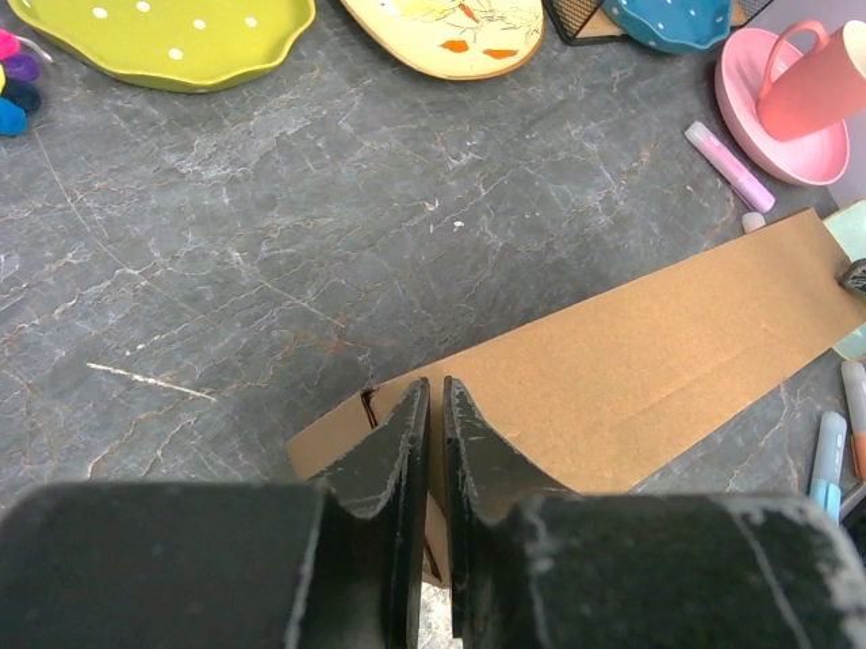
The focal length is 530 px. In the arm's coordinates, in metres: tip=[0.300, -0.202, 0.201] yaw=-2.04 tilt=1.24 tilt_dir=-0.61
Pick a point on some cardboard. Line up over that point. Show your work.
Cardboard: pixel (602, 388)
Where the gripper would land: (319, 456)
Gap right in the image: about 0.062 m
Gap up in the image: about 0.007 m
Image right, in the arm's axes = (cos(yaw), sin(yaw)) = (cos(-2.04), sin(-2.04)) = (-0.452, -0.892)
Image up, in the arm's axes = (-sin(yaw), cos(yaw)) = (0.892, -0.452)
Move = gap right * image right + gap up * image up = 0.062 * (-0.452, -0.892) + 0.007 * (0.892, -0.452) = (-0.022, -0.058) m
New position = tip + move = (0.300, -0.202) + (-0.022, -0.058) = (0.278, -0.260) m
Length of the move = sqrt((-0.022)^2 + (-0.058)^2) = 0.062 m
Lined up before the move (within 0.02 m)? 0.062 >= 0.02, so no
